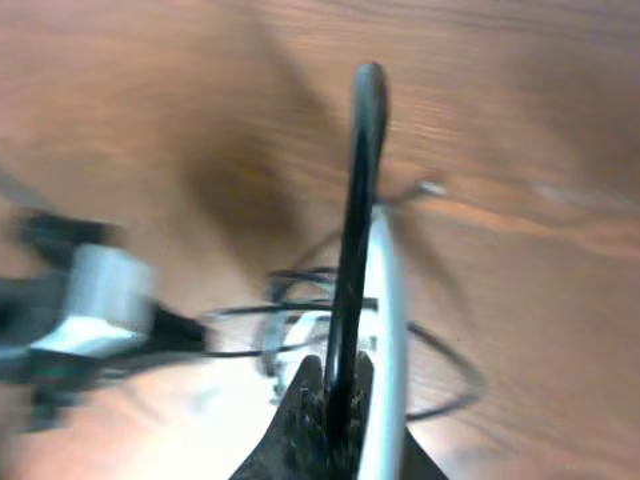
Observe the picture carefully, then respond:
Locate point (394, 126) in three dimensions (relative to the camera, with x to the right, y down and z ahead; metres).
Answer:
(0.072, -0.110, 0.417)

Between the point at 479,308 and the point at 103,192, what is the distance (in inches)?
16.15

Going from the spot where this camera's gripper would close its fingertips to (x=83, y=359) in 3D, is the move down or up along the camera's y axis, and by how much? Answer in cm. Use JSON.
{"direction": "down", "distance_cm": 2.8}

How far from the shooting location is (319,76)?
1.448 ft

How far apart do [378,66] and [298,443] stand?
42.6 centimetres

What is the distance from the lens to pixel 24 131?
518mm

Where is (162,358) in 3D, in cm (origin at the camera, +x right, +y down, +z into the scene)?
(-9.4, 7.1, 26.0)

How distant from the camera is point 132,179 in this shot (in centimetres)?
47.5

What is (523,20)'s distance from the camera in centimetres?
40.3

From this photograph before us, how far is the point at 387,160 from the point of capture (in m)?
0.414

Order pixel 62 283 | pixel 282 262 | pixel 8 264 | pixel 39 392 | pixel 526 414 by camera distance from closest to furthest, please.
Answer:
pixel 62 283
pixel 39 392
pixel 526 414
pixel 282 262
pixel 8 264

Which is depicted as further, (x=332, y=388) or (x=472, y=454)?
(x=472, y=454)

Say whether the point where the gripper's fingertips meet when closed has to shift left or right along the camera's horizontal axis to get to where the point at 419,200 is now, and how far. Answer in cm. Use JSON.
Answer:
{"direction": "right", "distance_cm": 9.2}

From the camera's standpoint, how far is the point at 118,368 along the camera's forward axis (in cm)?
23.9

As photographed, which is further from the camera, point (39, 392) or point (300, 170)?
point (300, 170)

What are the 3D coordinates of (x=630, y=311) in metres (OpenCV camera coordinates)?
(0.256, 0.059, 0.351)

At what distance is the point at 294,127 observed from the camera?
1.445 feet

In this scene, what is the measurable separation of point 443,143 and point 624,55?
17.5cm

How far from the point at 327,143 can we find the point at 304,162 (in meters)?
0.029

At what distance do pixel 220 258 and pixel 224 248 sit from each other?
1.0 centimetres

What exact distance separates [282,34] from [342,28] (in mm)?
65

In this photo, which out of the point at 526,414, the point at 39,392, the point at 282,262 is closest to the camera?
the point at 39,392

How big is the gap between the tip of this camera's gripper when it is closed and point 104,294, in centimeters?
13.2

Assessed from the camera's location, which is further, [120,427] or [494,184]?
[120,427]

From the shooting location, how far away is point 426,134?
1.341 ft

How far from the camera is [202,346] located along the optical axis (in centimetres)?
28.7

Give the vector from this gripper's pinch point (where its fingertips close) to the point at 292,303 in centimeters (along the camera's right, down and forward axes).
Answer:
(-2.7, 2.6, 32.1)
